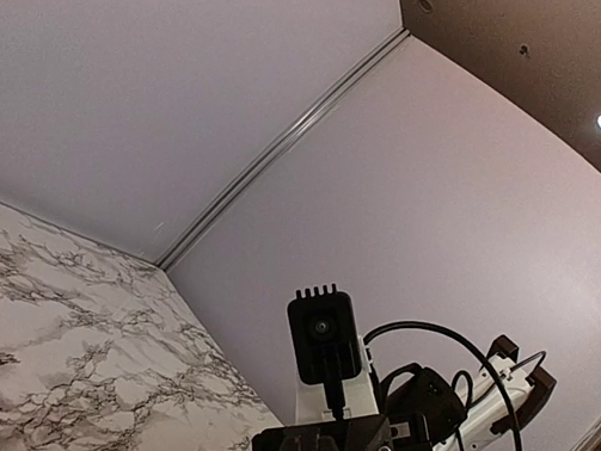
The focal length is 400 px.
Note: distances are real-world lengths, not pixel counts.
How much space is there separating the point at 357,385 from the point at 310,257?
2.340 ft

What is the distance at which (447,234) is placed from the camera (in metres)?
0.864

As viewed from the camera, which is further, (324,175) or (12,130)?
(324,175)

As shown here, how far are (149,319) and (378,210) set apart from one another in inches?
21.78

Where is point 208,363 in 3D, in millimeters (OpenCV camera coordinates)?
(-183, 271, 752)

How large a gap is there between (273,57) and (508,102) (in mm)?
602

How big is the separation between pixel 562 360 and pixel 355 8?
3.069 ft

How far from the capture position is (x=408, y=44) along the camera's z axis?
105.7 cm

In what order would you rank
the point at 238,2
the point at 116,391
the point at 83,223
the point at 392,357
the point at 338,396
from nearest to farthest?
the point at 338,396 → the point at 116,391 → the point at 238,2 → the point at 83,223 → the point at 392,357

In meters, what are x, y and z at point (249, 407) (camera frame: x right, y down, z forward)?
(-0.101, 0.355, 0.730)

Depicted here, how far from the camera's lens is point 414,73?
3.344 ft

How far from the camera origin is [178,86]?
71.1 cm

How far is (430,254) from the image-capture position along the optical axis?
86.0 cm

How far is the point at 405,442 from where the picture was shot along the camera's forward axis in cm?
20.0

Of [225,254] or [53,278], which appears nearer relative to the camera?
[53,278]

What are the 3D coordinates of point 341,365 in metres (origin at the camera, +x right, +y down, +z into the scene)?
(0.023, 0.078, 0.214)

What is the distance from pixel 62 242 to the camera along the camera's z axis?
64.1cm

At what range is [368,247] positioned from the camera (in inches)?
35.64

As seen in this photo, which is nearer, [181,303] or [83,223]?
[83,223]

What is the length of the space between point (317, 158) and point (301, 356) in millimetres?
839

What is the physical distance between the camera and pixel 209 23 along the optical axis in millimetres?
655

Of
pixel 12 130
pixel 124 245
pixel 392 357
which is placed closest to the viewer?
pixel 12 130

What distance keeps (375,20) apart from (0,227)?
968mm
